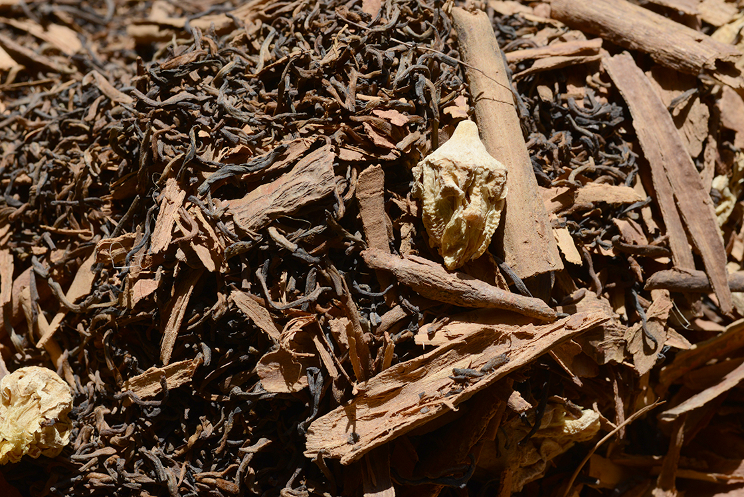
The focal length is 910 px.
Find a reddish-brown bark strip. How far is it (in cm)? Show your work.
Position in the image: (673, 169)
Edge pixels: (621, 56), (733, 305)
Apparent size = √((733 - 621)² + (305 - 56)²) = 273 px
Real size ≈ 5.6 cm
Depth = focal length × real size / apparent size = 910 × 5.6 / 273 = 18.7 cm
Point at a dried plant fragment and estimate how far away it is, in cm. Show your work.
Position in the image: (460, 195)
Edge pixels: (459, 266), (464, 120)
Apparent size = √((464 - 459)² + (266 - 120)²) = 146 px
Real size ≈ 2.6 cm
Depth = focal length × real size / apparent size = 910 × 2.6 / 146 = 16.2 cm
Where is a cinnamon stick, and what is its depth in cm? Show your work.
Position in the image: (506, 148)
Edge pixels: (468, 12), (539, 273)
Apparent size = √((539 - 468)² + (273 - 12)²) = 270 px
Real size ≈ 5.2 cm
Depth = focal length × real size / apparent size = 910 × 5.2 / 270 = 17.5 cm
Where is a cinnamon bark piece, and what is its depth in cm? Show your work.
Position in the image: (434, 386)
Edge pixels: (305, 451), (602, 312)
Apparent size = √((602 - 305)² + (451 - 312)²) = 328 px
Real size ≈ 5.7 cm
Depth = focal length × real size / apparent size = 910 × 5.7 / 328 = 15.8 cm
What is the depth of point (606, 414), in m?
0.18
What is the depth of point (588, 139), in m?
0.18
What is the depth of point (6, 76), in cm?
23.3
